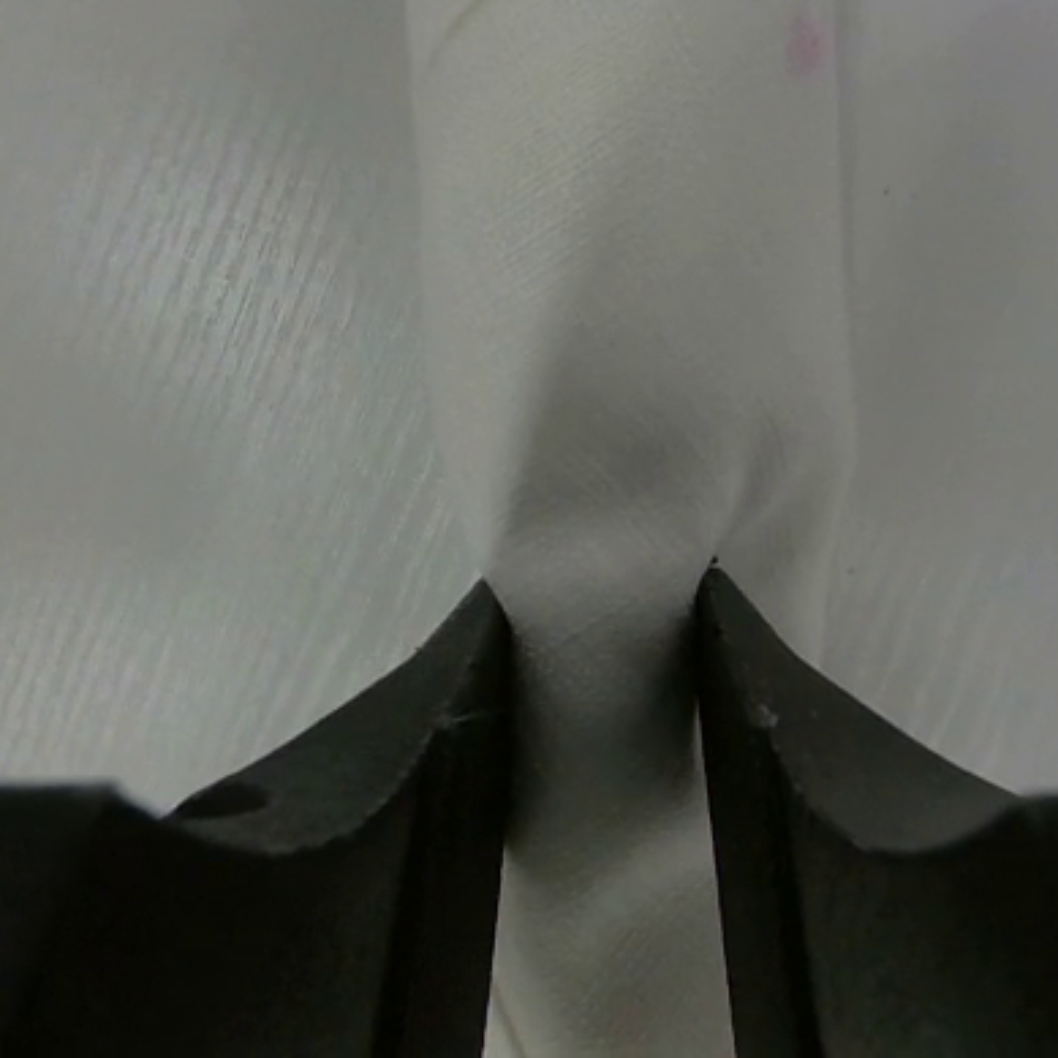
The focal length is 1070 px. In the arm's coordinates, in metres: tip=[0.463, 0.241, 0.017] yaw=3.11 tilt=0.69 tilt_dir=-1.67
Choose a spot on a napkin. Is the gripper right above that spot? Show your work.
Napkin: at (621, 243)
Spot straight below the gripper: (601, 556)
Gap right in the picture ≈ 0.002 m
Gap up in the picture ≈ 0.044 m
Picture right, in the arm's axes = (cos(yaw), sin(yaw)) = (cos(3.11), sin(3.11)) = (-1.000, 0.032)
Picture up, in the arm's axes = (-sin(yaw), cos(yaw)) = (-0.032, -1.000)
Move = gap right * picture right + gap up * picture up = 0.002 * (-1.000, 0.032) + 0.044 * (-0.032, -1.000) = (-0.003, -0.044) m
New position = tip + move = (0.463, 0.241) + (-0.003, -0.044) = (0.460, 0.197) m
Length of the move = sqrt((-0.003)^2 + (-0.044)^2) = 0.044 m
Lined up (within 0.02 m)? 0.044 >= 0.02, so no
